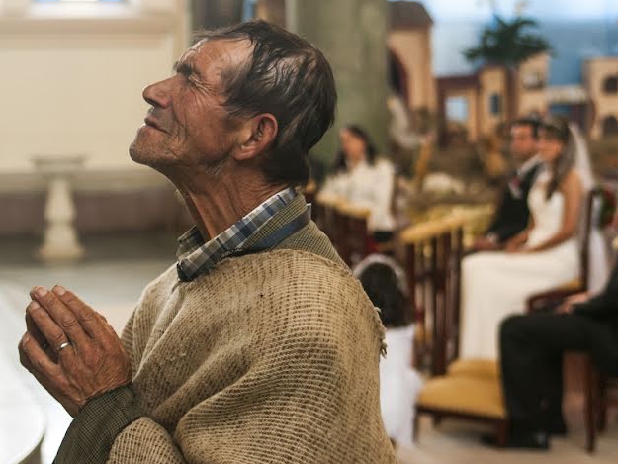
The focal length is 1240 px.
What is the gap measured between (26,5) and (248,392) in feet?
47.2

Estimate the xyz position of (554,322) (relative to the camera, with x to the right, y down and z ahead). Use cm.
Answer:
(129, 47, 651)

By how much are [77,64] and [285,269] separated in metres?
14.3

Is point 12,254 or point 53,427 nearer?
point 53,427

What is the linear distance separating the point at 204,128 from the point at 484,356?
5.82 meters

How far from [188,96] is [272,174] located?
7.3 inches

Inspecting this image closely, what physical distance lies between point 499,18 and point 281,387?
525 inches

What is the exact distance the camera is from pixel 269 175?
2.01 meters

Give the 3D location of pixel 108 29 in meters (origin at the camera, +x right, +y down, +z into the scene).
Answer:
(-2.52, -2.55, 15.69)

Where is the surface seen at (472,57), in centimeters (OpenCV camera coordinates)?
(190, -203, 1447)

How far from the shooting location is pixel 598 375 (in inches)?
258

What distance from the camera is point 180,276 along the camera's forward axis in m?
2.01

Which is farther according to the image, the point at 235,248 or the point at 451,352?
the point at 451,352

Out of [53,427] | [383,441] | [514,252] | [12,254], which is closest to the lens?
[383,441]

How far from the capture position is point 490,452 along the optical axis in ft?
21.3

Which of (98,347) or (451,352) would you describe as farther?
(451,352)

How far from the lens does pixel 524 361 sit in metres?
6.55

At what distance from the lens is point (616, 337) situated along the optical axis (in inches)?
250

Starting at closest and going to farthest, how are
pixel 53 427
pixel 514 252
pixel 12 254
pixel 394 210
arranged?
pixel 53 427 < pixel 514 252 < pixel 394 210 < pixel 12 254

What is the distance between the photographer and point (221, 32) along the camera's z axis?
2.01 metres

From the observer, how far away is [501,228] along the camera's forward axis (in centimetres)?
867

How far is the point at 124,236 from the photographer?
15.5 m

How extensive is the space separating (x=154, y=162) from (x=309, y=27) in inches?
365
